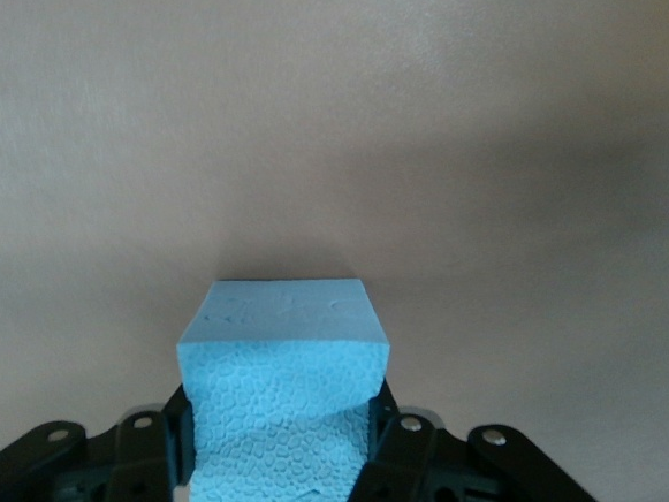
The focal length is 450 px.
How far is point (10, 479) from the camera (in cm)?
9.2
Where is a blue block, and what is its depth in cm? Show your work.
Location: (282, 358)
Edge pixels: (185, 390), (378, 390)
Apparent size = 378 - 185 = 193 px
Physical size ≈ 5.5 cm
Depth = focal length * physical size / apparent size = 450 * 5.5 / 193 = 12.8 cm
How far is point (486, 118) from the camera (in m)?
0.173
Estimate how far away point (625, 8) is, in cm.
16.7
